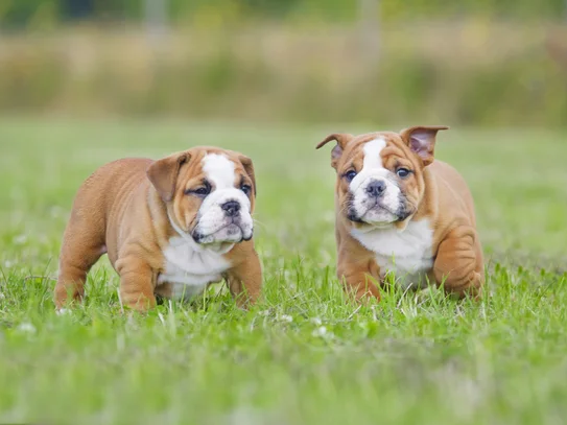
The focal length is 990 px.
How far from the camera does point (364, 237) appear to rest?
460 cm

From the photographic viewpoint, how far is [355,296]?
4.47 m

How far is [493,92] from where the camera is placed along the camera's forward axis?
87.7 feet

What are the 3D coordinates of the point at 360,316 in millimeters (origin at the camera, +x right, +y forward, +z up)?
(316, 4060, -427)

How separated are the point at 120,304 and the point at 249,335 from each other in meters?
0.82

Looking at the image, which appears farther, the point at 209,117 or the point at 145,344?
the point at 209,117

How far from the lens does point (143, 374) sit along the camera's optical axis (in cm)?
311

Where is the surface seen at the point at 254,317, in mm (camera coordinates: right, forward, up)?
(-119, 4031, -428)

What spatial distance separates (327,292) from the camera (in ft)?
15.0

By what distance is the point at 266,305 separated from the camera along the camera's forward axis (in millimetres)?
4359

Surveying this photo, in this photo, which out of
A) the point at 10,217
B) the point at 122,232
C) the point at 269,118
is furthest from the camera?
the point at 269,118

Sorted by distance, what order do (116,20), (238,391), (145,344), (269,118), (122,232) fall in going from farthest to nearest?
1. (116,20)
2. (269,118)
3. (122,232)
4. (145,344)
5. (238,391)

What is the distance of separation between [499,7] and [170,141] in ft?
51.6

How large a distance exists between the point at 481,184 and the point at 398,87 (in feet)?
51.5

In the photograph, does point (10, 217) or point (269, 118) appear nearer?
point (10, 217)

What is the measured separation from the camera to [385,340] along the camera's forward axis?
11.9 feet

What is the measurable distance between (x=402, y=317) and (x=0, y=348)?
1.60 m

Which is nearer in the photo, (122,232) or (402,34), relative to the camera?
(122,232)

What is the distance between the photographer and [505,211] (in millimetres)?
9539

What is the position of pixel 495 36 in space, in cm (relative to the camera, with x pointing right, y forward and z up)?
(607, 2844, 505)

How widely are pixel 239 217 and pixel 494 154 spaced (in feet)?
43.3

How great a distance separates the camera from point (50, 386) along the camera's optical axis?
9.68 feet

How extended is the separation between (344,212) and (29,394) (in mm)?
2020
